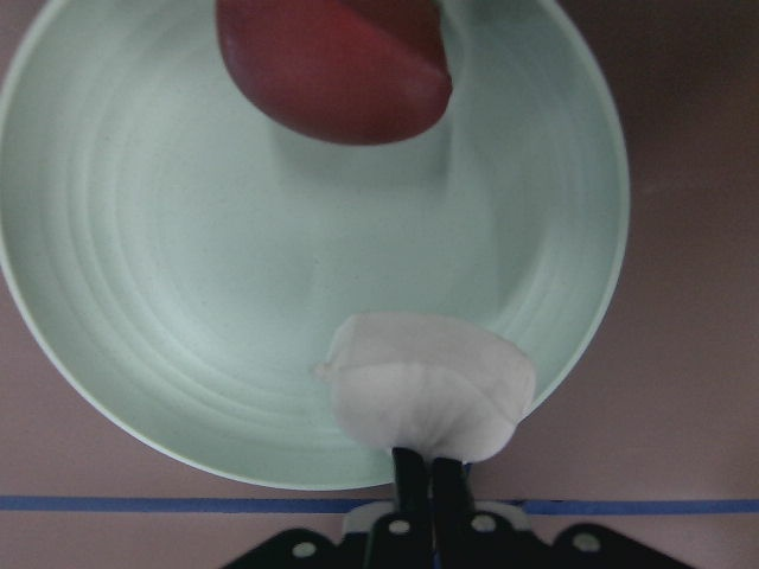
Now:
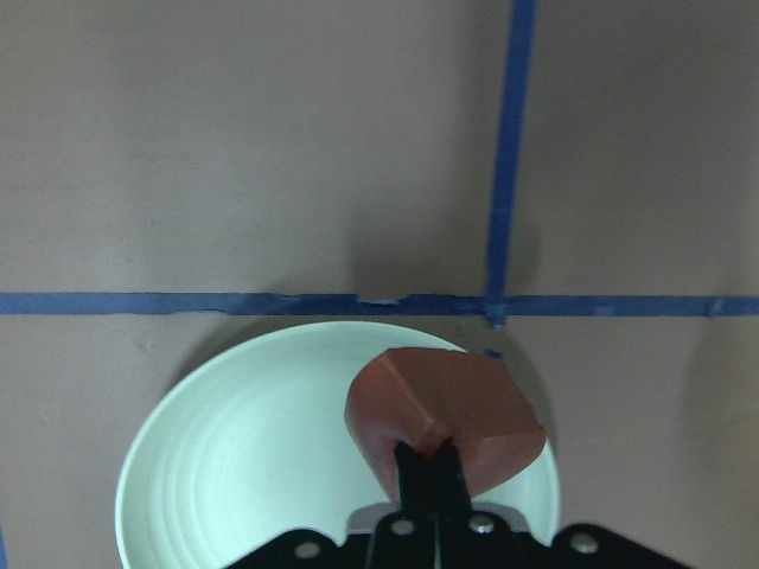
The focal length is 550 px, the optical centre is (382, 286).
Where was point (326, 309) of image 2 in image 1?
out of view
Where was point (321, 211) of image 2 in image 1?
out of view
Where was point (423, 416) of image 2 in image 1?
moved
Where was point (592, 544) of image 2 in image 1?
on the gripper
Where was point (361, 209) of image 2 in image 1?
out of view
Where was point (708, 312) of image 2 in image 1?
out of view
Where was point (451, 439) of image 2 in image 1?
moved
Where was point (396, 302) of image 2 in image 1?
out of view
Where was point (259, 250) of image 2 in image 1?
out of view
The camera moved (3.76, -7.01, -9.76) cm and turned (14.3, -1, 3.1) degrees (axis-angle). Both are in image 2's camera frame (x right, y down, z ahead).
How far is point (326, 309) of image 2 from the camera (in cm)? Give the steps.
Same point in image 1: out of view, so can't triangulate
Estimated depth ≈ 28.0 cm
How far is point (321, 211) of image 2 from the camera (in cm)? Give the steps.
Same point in image 1: out of view, so can't triangulate
Estimated depth ≈ 26.8 cm
